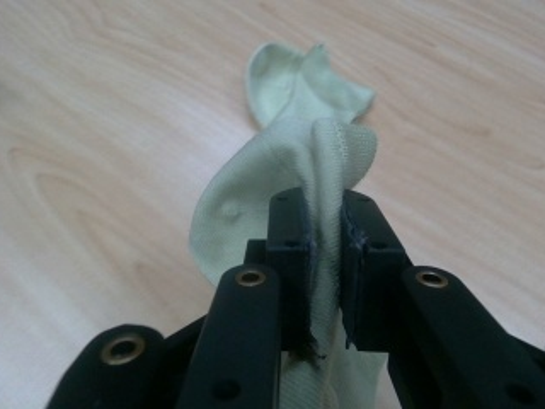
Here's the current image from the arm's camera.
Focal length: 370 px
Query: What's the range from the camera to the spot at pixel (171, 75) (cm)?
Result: 27.3 centimetres
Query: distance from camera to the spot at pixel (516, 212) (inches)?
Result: 9.1 inches
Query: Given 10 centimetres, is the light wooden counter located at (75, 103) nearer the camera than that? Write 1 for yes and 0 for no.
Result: 0
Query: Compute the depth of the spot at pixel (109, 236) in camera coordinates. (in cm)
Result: 21.1 centimetres
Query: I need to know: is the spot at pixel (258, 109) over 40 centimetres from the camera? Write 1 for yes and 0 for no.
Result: 0
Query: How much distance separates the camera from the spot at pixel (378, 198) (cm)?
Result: 23.1 centimetres
